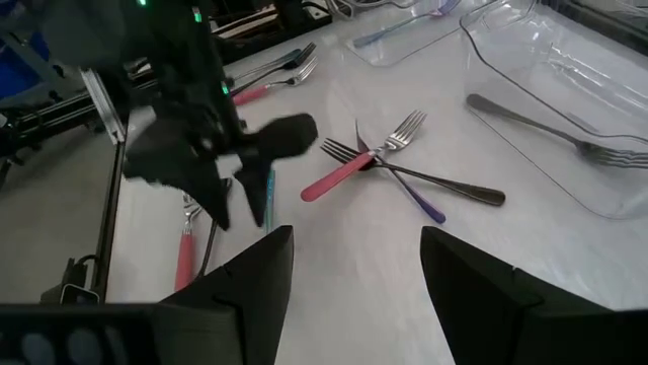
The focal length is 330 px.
**Could you estimate how far the silver fork at (399, 138) is from the fingertips of the gripper?
a: 6.1 inches
b: 13.2 inches
c: 28.4 inches**
b: 13.2 inches

**Is the handle at (325, 184) less than 14 inches from the gripper's fingertips?
a: No
b: Yes**
b: Yes

